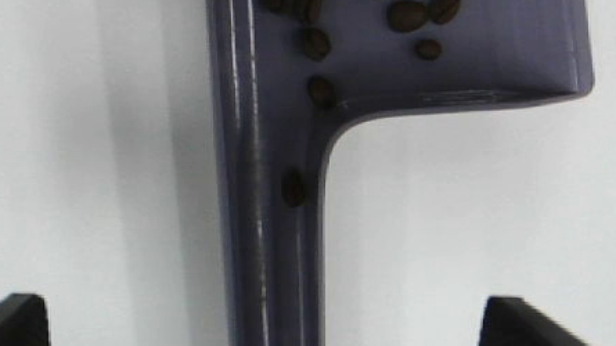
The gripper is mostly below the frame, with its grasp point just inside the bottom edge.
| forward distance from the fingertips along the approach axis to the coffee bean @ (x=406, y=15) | 4.8 in |
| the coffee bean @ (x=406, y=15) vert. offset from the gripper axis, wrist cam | up 1.5 in |
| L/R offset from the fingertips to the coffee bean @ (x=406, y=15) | right 1.8 in |
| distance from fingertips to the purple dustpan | 6.1 in |
